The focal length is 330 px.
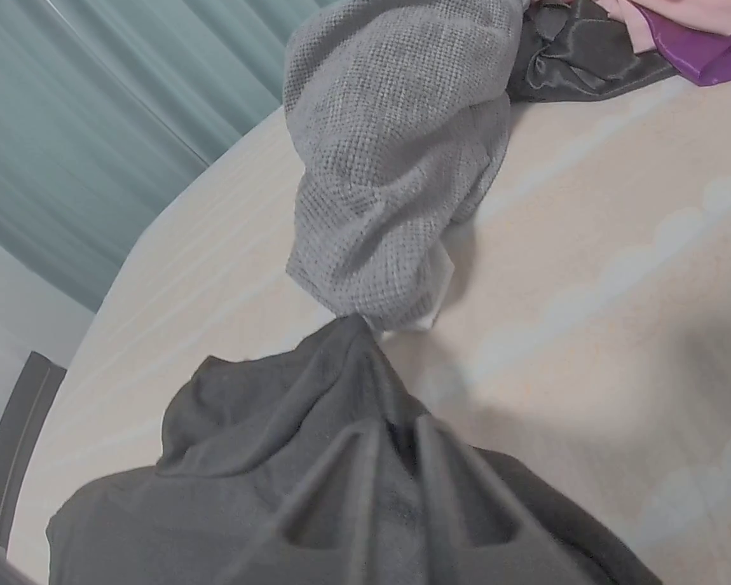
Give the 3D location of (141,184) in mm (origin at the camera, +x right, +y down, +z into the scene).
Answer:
(-1113, -496, 1396)

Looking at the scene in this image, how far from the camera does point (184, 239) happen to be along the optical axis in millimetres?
591

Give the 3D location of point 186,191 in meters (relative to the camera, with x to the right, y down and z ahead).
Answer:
(-0.641, -0.343, 1.059)

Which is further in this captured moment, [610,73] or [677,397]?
[610,73]

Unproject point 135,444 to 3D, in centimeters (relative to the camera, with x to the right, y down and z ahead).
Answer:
(-21.7, 14.7, 26.7)

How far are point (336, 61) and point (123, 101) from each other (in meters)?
1.55

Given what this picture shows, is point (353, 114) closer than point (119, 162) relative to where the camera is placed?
Yes

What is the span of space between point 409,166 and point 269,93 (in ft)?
4.36

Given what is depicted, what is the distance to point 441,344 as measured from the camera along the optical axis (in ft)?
0.46

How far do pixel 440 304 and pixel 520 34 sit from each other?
18.9cm

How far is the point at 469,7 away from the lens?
14.8cm

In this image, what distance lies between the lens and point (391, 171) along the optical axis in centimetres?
13.8

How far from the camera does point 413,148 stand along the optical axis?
0.14 metres

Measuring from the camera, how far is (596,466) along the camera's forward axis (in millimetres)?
82

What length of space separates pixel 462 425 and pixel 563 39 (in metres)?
0.24

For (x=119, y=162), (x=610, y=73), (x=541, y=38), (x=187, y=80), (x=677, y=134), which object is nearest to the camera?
(x=677, y=134)

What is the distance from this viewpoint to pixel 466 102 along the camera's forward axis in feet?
0.50

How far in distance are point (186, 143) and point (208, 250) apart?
1189 mm

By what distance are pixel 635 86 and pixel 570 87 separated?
0.04 m

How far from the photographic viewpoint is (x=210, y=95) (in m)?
1.14

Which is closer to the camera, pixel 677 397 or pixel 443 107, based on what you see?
pixel 677 397

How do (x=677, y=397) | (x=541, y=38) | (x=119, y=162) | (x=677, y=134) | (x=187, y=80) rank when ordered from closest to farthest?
(x=677, y=397) → (x=677, y=134) → (x=541, y=38) → (x=187, y=80) → (x=119, y=162)

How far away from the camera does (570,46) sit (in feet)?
0.50
